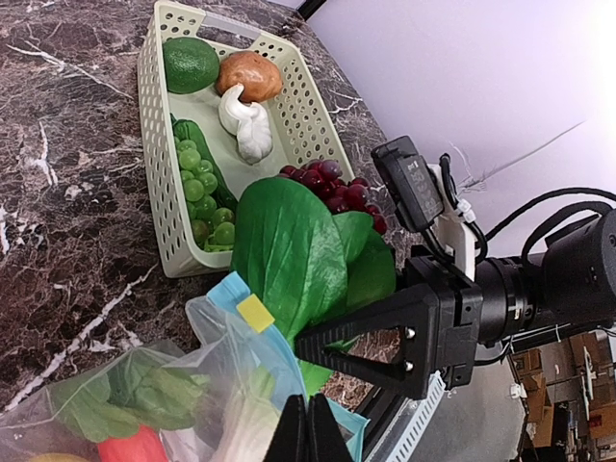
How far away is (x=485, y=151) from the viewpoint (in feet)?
2.03

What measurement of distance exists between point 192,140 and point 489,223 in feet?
2.11

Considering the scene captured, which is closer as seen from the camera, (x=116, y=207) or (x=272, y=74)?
(x=116, y=207)

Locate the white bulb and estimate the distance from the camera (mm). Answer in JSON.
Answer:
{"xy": [244, 119], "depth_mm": 347}

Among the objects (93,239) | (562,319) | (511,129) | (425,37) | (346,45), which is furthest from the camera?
(346,45)

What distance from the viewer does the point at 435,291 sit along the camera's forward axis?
161 millimetres

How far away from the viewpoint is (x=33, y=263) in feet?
0.64

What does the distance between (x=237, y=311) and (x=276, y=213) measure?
0.206 ft

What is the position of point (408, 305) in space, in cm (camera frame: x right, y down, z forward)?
(5.4, 3.7, 15.6)

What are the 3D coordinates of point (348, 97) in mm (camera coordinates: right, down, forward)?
(102, -277, 639)

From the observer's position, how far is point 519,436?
61.5cm

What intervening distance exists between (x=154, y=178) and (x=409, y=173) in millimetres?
207

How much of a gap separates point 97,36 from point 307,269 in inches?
14.94

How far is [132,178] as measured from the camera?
27.8cm

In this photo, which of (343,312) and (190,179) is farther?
(190,179)

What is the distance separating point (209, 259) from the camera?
20.9 cm

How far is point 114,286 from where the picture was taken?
0.23m

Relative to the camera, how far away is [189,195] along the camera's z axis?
0.25 m
